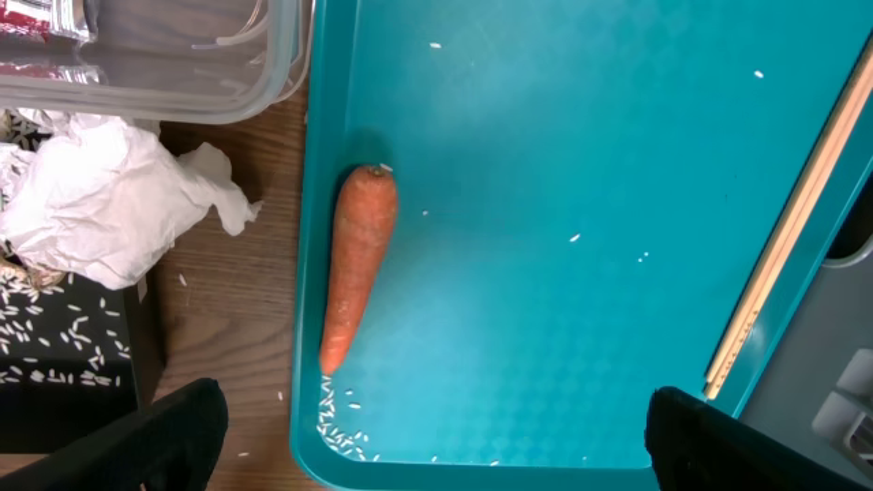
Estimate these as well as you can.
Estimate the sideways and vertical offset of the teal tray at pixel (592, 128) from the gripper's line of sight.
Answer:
Right by 0.081 meters, then up by 0.026 meters
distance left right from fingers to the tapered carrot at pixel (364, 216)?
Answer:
Left by 0.033 meters
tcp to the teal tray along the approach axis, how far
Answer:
0.164 meters
